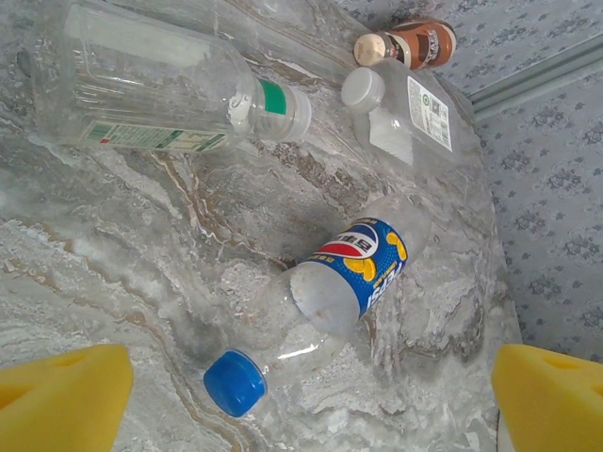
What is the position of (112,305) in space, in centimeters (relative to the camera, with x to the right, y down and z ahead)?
(-10.2, 4.2, 19.3)

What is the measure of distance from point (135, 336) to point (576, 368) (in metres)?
0.194

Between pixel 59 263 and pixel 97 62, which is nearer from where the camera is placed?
pixel 97 62

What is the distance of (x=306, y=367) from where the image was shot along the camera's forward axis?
213 millimetres

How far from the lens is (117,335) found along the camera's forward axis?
0.192m

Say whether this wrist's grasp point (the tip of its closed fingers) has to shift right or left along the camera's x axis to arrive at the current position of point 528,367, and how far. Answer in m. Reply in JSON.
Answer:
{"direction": "right", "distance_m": 0.047}

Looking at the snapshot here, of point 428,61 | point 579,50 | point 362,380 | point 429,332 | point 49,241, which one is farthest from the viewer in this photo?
point 579,50

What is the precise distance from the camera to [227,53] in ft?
0.688

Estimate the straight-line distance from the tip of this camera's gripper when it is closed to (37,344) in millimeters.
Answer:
147

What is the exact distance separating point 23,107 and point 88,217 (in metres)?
0.062

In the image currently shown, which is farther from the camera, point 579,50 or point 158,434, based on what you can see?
point 579,50

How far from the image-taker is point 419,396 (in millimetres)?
365

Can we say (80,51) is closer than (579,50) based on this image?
Yes

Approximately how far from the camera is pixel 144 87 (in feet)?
0.565

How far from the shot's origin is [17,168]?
17.7 cm

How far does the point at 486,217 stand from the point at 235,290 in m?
0.491

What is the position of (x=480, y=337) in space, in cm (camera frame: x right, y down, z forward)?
(23.0, 14.7, 48.6)

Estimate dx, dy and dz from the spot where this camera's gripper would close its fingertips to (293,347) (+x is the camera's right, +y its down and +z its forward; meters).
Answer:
(-0.008, 0.032, 0.111)

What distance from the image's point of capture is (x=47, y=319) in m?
0.173

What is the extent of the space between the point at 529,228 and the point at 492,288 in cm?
18.6

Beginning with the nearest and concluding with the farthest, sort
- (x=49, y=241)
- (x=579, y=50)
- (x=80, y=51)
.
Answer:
(x=80, y=51)
(x=49, y=241)
(x=579, y=50)

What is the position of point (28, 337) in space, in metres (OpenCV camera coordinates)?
(-0.126, 0.051, 0.166)

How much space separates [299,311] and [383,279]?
0.079m

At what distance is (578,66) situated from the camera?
60.2cm

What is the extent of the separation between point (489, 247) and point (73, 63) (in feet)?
1.906

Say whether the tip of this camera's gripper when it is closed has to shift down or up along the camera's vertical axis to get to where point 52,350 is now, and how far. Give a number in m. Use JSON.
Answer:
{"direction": "down", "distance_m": 0.023}

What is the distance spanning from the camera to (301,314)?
214 millimetres
